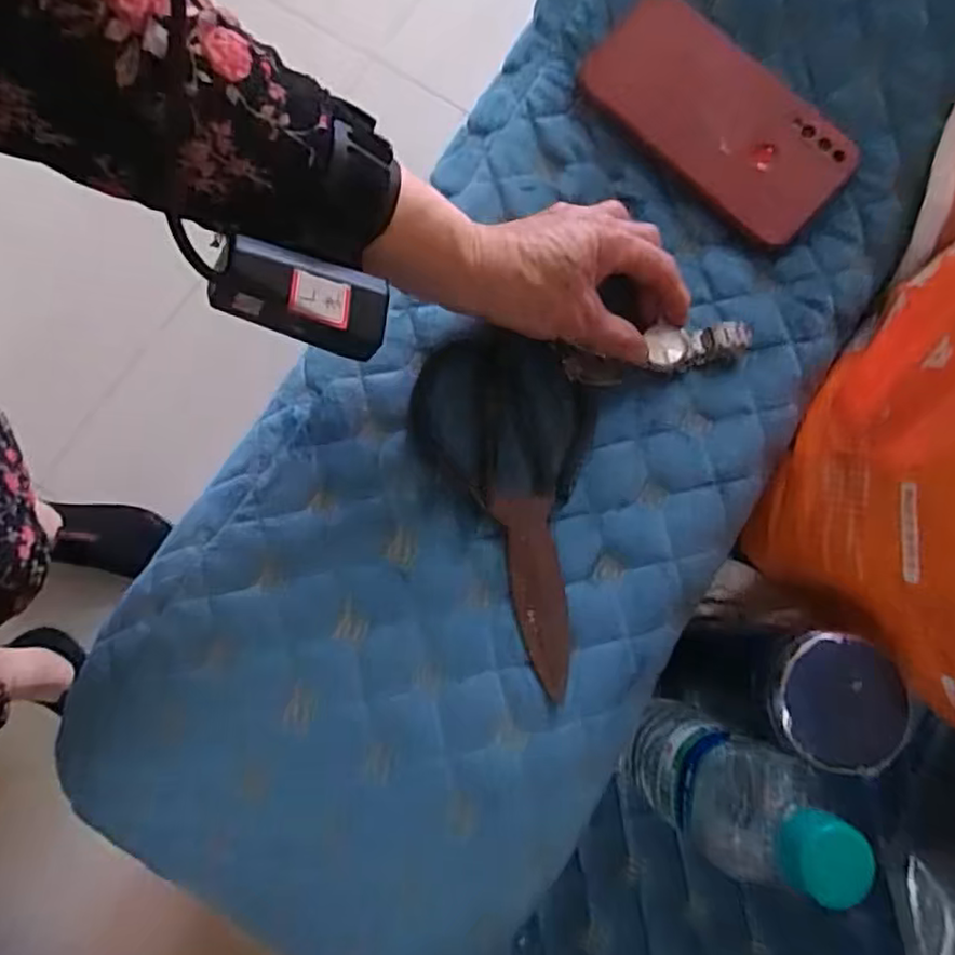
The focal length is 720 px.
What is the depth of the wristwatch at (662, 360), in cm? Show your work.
Edges: (563, 368), (752, 335)
Real size ≈ 10.9 cm
Apparent size = sqrt((752 - 563)^2 + (368 - 335)^2) = 192 px
Depth = focal length * real size / apparent size = 720 * 10.9 / 192 = 40.9 cm
